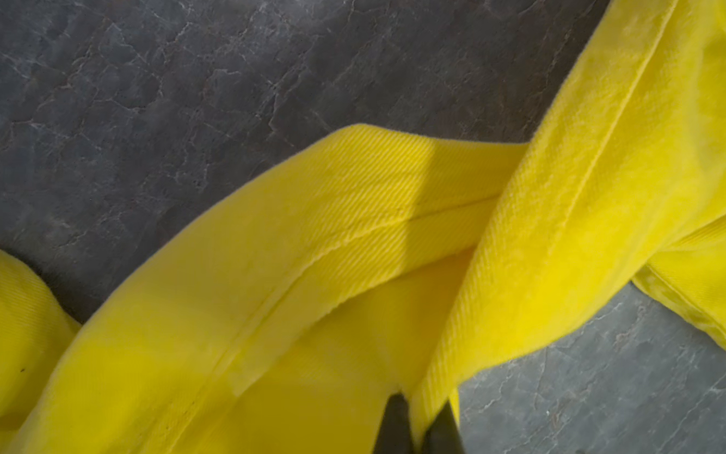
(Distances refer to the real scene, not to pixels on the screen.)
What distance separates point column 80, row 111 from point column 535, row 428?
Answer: 12.9 inches
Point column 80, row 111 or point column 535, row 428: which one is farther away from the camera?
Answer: point column 535, row 428
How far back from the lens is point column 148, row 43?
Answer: 8.0 inches
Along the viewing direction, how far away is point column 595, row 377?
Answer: 9.6 inches
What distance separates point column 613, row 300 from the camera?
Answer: 9.1 inches
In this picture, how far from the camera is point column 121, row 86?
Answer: 8.2 inches
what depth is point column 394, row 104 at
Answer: 8.2 inches
